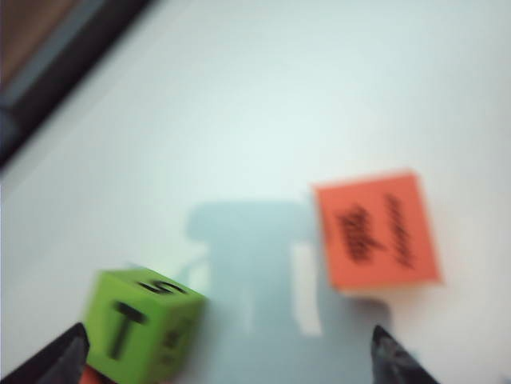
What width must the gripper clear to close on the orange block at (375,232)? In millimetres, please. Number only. 49
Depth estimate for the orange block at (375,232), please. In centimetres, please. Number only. 17.4
